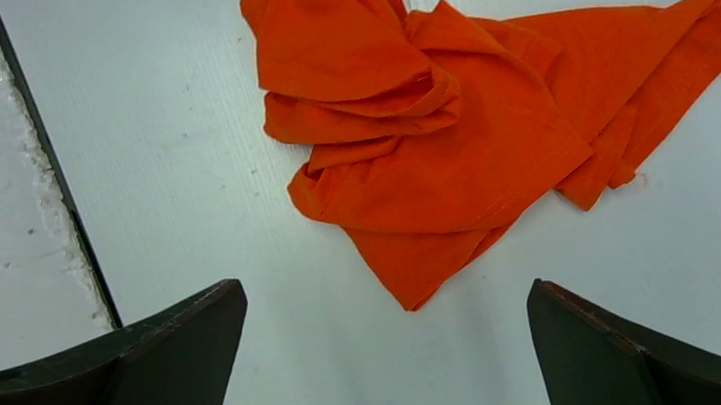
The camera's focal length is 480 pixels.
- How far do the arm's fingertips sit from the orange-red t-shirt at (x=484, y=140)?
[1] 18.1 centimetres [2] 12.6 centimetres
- 1
